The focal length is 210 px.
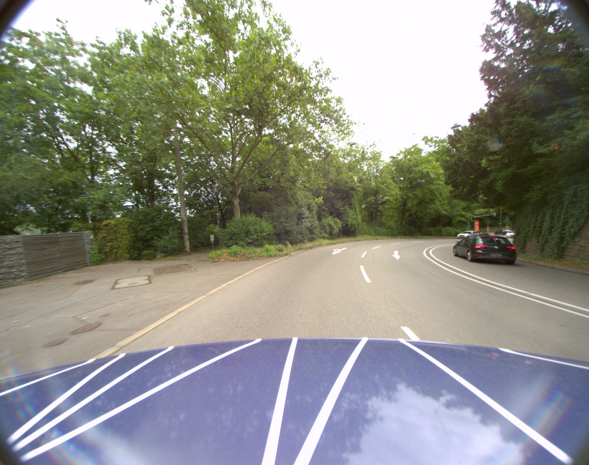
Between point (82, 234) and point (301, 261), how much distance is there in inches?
452

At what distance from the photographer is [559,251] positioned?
32.2ft

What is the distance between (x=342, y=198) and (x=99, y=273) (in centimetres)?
2217

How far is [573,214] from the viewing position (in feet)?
30.3

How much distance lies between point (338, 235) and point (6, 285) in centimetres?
2363

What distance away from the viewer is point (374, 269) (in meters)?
8.97

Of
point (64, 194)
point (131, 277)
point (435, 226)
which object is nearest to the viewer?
point (131, 277)

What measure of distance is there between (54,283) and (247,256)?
7.05 metres

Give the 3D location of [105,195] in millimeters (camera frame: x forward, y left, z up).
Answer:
(11350, 10422, 2160)

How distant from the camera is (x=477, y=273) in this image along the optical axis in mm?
8427

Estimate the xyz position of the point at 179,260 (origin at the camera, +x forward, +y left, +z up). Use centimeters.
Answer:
(1188, 667, -147)

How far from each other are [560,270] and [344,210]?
1721 cm

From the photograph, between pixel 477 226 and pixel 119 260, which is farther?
pixel 477 226

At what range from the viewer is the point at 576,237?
9.18 metres

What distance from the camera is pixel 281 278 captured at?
7290 millimetres

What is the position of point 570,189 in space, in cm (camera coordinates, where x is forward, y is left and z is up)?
(956, -1268, 207)

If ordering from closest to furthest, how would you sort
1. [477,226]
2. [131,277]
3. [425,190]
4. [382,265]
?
[131,277]
[382,265]
[425,190]
[477,226]

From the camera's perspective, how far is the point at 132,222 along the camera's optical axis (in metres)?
11.7

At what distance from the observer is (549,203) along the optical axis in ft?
34.6

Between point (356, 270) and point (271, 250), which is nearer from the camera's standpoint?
point (356, 270)

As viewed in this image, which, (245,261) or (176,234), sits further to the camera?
(176,234)

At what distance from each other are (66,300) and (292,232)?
36.7 feet

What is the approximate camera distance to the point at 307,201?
19855 millimetres
